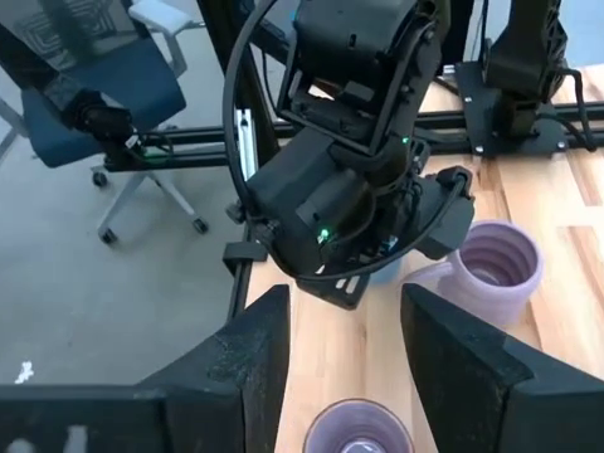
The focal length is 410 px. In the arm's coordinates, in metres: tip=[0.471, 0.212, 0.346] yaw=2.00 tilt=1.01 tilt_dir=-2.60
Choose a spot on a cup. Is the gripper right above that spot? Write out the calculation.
Cup: pixel (355, 428)
Where the gripper would land: below the image
Gap right in the image: about -0.022 m
Gap up in the image: about 0.024 m
Image right, in the arm's axes = (cos(yaw), sin(yaw)) = (cos(2.00), sin(2.00)) = (-0.416, 0.909)
Image up, in the arm's axes = (-sin(yaw), cos(yaw)) = (-0.909, -0.416)
Move = gap right * image right + gap up * image up = -0.022 * (-0.416, 0.909) + 0.024 * (-0.909, -0.416) = (-0.013, -0.030) m
Goal = tip + move = (0.471, 0.212) + (-0.013, -0.030) = (0.458, 0.182) m
Length of the move = sqrt((-0.013)^2 + (-0.030)^2) = 0.033 m
Lined up (within 0.02 m)? 0.033 >= 0.02, so no
